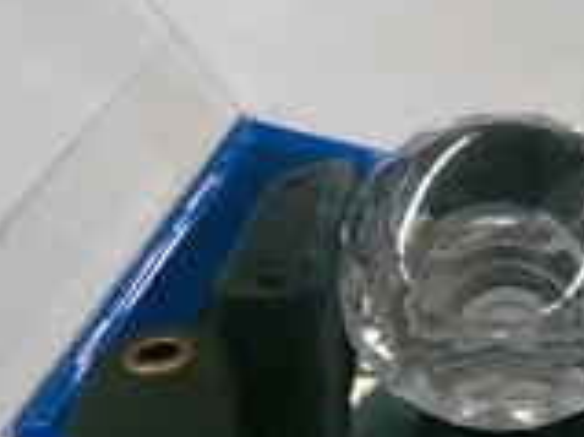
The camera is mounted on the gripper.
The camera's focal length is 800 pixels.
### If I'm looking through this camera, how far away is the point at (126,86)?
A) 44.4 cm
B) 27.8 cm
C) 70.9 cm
B)

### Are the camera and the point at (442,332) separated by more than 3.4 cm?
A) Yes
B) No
A)

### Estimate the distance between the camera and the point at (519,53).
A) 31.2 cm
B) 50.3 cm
A)

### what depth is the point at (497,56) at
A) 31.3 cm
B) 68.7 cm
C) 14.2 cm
A)

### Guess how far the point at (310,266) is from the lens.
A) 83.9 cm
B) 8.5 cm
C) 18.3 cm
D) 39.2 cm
B)

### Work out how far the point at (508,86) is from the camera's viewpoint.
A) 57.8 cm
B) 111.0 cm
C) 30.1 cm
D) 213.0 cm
C)

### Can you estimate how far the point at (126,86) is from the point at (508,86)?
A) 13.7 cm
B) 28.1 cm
A)

